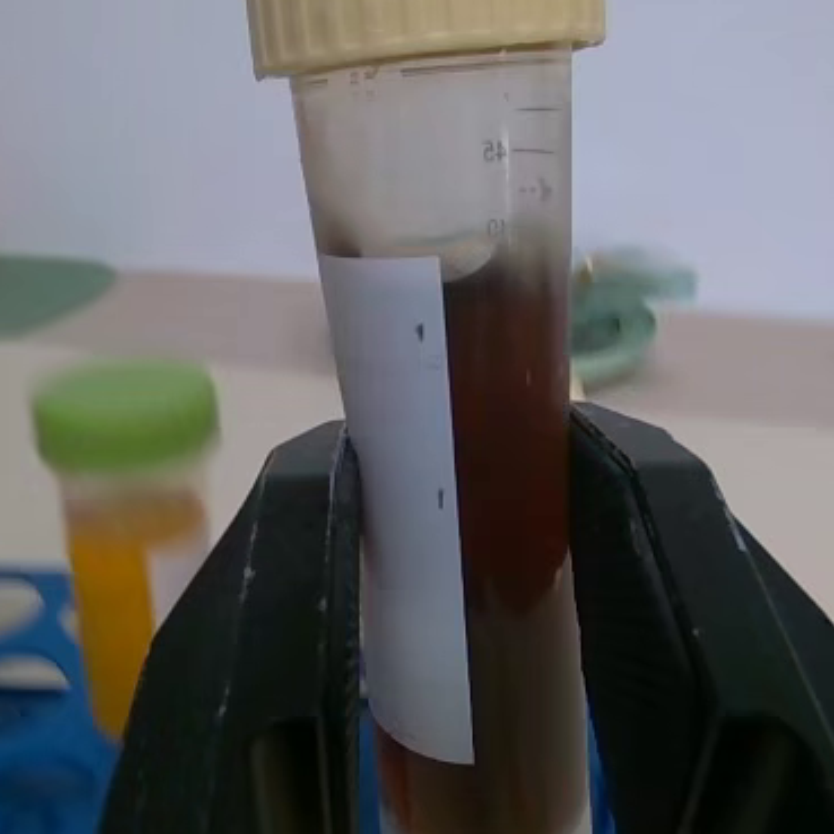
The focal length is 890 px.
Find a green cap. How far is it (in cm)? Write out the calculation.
Position in the image: (107, 414)
Endpoints: (35, 417), (215, 417)
Size in pixels = 215 - 35 = 180 px
True size ≈ 3.5 cm
Depth = focal length * true size / size in pixels = 890 * 3.5 / 180 = 17.3 cm
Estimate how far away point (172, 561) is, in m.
0.17
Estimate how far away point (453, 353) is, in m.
0.08
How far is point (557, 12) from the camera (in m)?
0.07
